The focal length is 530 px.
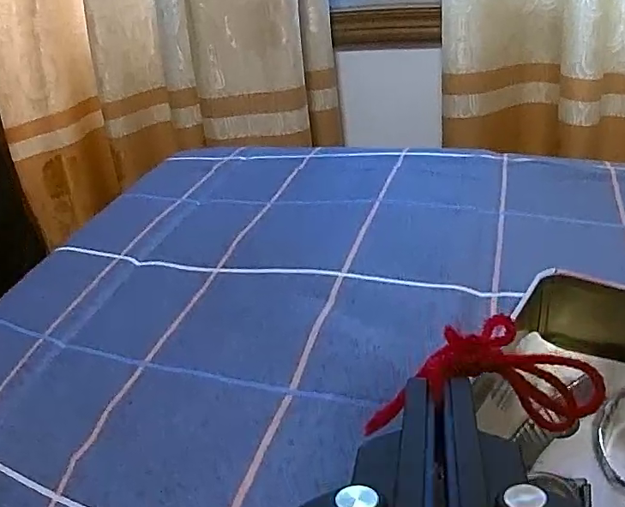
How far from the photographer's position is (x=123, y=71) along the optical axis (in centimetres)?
84.6

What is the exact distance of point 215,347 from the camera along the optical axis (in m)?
0.274

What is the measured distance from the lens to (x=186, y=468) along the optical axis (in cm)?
20.9

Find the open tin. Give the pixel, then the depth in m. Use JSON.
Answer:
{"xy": [607, 319], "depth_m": 0.212}

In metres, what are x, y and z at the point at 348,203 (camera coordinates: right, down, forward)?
(0.026, -0.037, 0.391)

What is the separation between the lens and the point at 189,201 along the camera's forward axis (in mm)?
437

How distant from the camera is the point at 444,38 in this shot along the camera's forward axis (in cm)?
67.1

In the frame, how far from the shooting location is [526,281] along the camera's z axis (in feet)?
0.928

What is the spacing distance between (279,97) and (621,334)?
616 mm

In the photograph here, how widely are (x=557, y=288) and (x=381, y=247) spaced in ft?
0.437

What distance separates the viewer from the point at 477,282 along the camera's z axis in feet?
0.945

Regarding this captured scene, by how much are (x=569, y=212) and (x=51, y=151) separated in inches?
35.75

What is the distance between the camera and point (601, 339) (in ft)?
0.720

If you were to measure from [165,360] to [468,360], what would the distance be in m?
0.196

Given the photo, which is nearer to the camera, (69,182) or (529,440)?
(529,440)

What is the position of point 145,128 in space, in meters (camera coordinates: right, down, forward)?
(-0.308, -0.219, 0.901)

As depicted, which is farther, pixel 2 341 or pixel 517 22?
pixel 517 22

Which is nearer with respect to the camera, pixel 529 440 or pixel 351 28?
pixel 529 440
